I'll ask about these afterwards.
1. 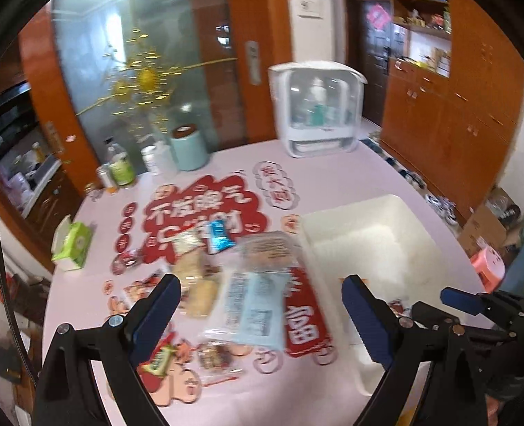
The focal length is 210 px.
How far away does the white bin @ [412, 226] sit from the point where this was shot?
The white bin @ [412, 226] lies at roughly 0.355 m from the camera.
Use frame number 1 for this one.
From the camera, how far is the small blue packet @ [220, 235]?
The photo places the small blue packet @ [220, 235] at a depth of 0.451 m.
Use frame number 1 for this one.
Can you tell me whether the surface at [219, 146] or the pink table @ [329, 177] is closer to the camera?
Weighing the surface at [219, 146] against the pink table @ [329, 177] for camera distance, the nearer is the pink table @ [329, 177].
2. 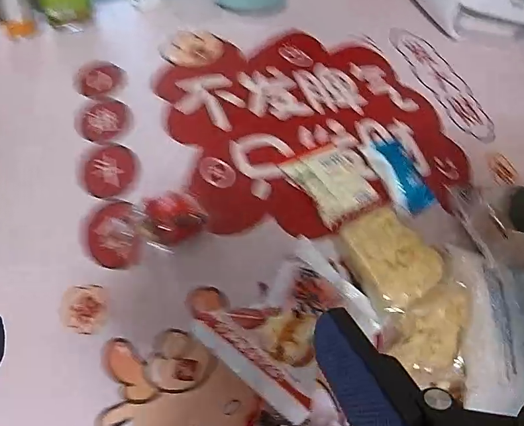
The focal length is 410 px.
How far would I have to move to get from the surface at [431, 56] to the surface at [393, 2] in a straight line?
The direct distance between the surface at [431, 56] and the surface at [393, 2] works out to 0.159 m.
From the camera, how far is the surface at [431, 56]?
The surface at [431, 56] lies at roughly 0.541 m from the camera.
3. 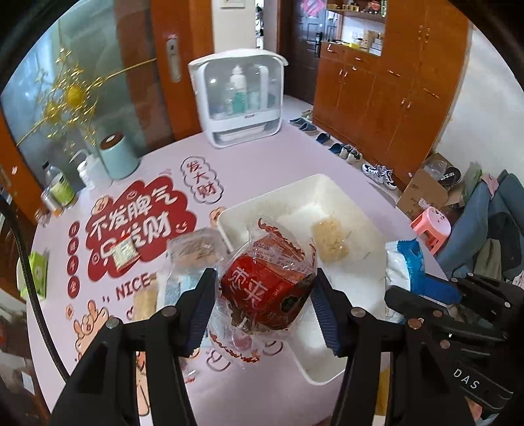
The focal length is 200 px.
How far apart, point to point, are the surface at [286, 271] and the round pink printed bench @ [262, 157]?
The distance separating the surface at [286, 271] and the round pink printed bench @ [262, 157] is roughly 0.527 m.
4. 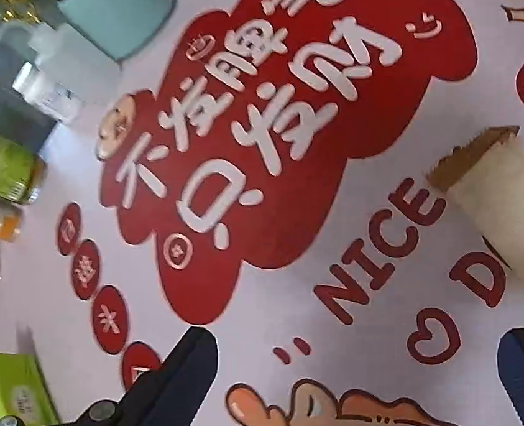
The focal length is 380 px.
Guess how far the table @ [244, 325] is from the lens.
The table @ [244, 325] has a depth from the camera of 0.243 m.
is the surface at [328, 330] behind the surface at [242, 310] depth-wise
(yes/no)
no
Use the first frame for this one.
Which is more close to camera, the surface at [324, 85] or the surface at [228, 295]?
Of the surface at [324, 85] and the surface at [228, 295], the camera is closer to the surface at [228, 295].
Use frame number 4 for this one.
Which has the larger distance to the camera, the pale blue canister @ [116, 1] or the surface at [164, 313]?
Looking at the pale blue canister @ [116, 1] and the surface at [164, 313], the one further back is the pale blue canister @ [116, 1].
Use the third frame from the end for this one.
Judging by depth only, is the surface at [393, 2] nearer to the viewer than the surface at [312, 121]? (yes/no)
no
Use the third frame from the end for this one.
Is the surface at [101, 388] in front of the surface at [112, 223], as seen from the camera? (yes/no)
yes
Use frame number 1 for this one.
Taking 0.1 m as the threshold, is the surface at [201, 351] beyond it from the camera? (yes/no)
yes
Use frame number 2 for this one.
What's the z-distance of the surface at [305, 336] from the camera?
The range from the camera to the surface at [305, 336] is 0.237 m.
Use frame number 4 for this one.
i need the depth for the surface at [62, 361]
Along the camera's viewing axis, the surface at [62, 361] is 0.339 m out.
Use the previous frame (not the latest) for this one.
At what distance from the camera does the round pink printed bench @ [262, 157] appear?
The round pink printed bench @ [262, 157] is at a depth of 0.579 m.
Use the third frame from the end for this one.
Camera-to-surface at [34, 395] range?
The surface at [34, 395] lies at roughly 0.236 m from the camera.
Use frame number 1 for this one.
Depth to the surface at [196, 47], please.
The surface at [196, 47] sits 0.508 m from the camera.
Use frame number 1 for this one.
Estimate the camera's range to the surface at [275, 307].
The surface at [275, 307] lies at roughly 0.314 m from the camera.
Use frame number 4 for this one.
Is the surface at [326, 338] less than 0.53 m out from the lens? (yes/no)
yes
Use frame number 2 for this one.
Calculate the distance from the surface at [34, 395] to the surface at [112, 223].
distance from the surface at [34, 395] to the surface at [112, 223] is roughly 0.154 m
